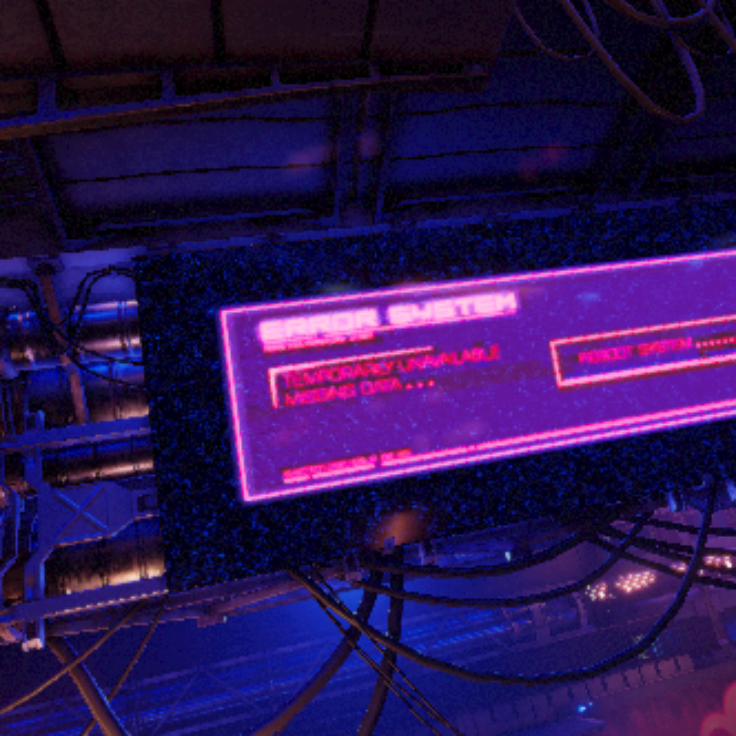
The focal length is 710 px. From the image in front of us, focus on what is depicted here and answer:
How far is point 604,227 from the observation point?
35.4 feet

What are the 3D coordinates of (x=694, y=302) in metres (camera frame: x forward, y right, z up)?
(10.96, 5.20, 1.07)

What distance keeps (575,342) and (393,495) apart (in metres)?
3.55

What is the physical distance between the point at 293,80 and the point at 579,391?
750 cm

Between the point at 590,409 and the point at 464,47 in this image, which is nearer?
the point at 464,47

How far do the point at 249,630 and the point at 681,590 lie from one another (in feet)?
137

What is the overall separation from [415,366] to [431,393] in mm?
435

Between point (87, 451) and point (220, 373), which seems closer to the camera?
point (220, 373)

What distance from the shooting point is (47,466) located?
1014 centimetres

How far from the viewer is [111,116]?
3.81 meters

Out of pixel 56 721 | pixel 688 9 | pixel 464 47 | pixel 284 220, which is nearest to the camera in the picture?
pixel 464 47

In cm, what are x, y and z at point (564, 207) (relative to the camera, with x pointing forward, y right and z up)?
(1097, 314, 259)

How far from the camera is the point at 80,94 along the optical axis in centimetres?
406

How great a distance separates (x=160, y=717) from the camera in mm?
27637

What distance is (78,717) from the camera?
27.2 metres

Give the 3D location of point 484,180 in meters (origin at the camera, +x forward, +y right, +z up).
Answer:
(10.61, 1.80, 2.90)

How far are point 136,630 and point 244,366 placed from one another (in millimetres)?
35276

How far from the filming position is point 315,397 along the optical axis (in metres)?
9.79

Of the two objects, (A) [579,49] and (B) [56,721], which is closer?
(A) [579,49]

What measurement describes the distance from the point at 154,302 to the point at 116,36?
19.8 ft

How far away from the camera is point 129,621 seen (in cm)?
1005

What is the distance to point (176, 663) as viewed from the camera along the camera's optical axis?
39799mm

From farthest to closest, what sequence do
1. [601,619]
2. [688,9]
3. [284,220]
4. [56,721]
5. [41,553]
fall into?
1. [601,619]
2. [56,721]
3. [284,220]
4. [41,553]
5. [688,9]
